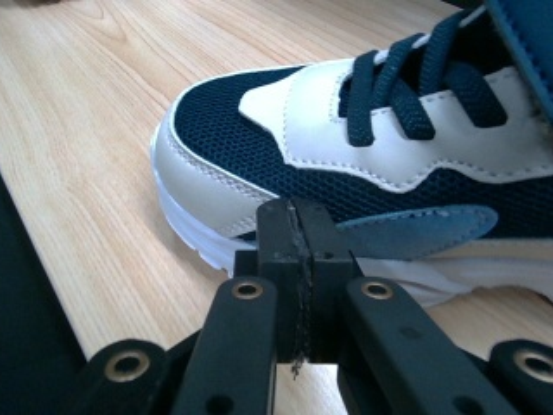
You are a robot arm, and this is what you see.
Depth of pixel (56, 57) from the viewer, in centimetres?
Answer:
23.2 cm, roughly.
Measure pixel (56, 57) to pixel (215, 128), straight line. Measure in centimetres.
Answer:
Roughly 16.8 cm.
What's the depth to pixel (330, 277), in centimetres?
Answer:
Roughly 7.6 cm.
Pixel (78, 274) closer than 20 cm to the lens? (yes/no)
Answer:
Yes
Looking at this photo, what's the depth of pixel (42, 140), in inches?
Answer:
Roughly 7.4 in from the viewpoint.
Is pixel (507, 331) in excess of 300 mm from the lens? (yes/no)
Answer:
No
